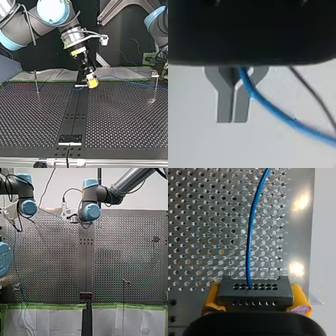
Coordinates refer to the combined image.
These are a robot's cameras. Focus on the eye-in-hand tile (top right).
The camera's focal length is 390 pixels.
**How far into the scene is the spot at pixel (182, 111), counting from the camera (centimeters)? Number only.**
136.7

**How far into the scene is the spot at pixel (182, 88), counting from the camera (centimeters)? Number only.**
140.8

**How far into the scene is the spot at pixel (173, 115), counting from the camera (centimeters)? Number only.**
137.9

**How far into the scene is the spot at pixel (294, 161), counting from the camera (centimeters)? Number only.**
112.1

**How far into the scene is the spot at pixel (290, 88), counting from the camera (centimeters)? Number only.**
121.8

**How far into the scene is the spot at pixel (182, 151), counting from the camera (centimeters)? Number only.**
130.3

